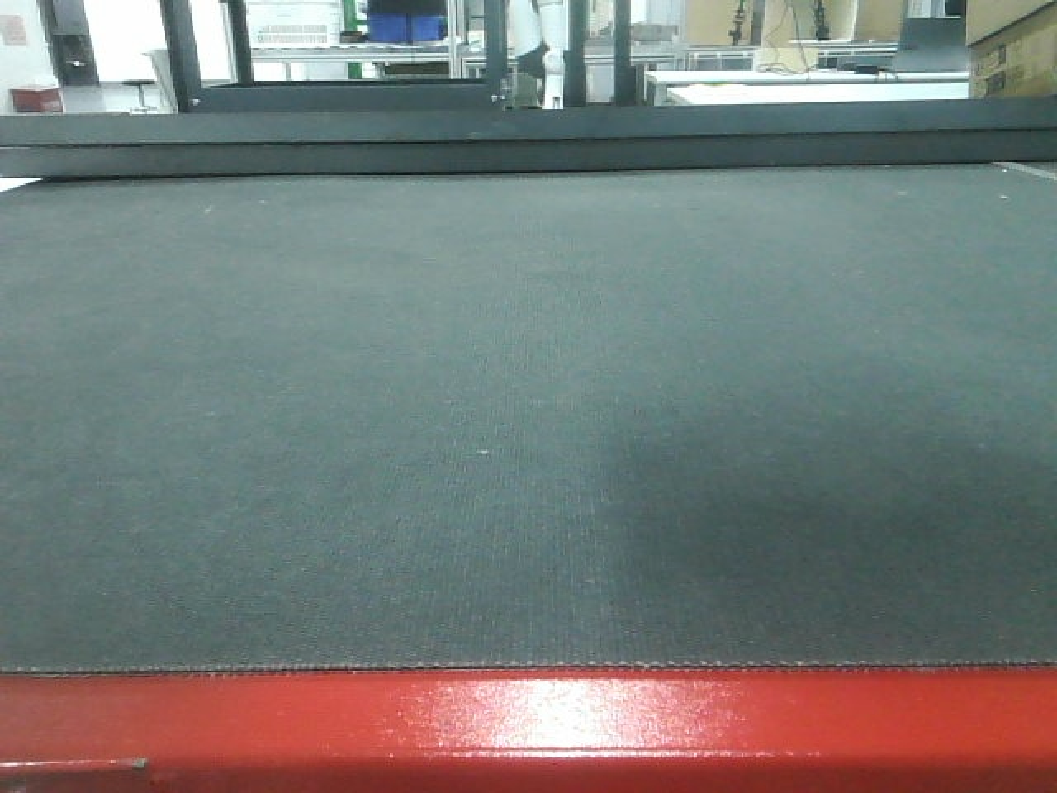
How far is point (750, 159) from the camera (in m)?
1.05
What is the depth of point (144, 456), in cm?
39.2
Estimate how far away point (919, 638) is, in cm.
26.1
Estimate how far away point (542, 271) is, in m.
0.68
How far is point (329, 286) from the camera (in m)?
0.65
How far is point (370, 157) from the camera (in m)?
1.09
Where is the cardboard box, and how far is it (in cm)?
(1009, 47), 110.0 cm
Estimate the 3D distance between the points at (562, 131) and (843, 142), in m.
0.36
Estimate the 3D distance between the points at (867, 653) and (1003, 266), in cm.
50.9
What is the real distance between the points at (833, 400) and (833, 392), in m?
0.01
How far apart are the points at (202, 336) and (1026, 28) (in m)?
1.11
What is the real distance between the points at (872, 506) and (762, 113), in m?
0.83
